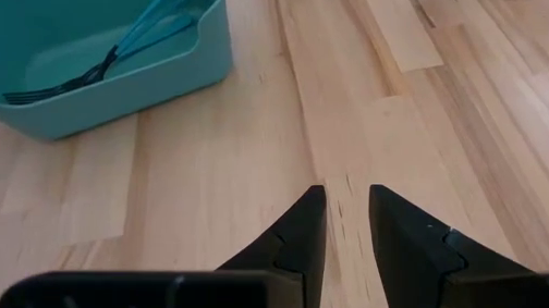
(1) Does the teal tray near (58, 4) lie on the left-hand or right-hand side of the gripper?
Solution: left
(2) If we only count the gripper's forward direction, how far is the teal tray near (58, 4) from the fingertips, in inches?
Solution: around 9.6 in
